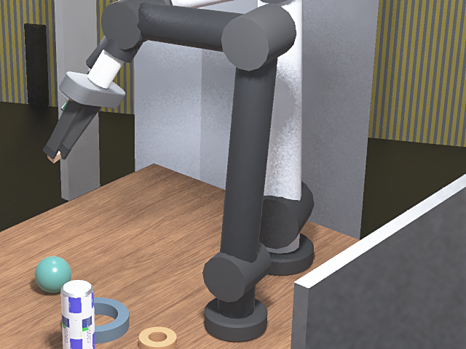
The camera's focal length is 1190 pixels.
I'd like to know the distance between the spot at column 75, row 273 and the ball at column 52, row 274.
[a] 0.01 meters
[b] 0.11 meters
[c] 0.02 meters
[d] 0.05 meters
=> [b]
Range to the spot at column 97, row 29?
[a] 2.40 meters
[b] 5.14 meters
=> [b]
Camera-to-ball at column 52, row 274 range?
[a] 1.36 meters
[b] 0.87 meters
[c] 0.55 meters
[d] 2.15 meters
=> [d]
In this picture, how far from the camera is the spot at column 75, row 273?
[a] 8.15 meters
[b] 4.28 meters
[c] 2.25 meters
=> [c]
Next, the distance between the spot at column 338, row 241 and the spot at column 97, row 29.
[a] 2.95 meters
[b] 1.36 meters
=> [a]
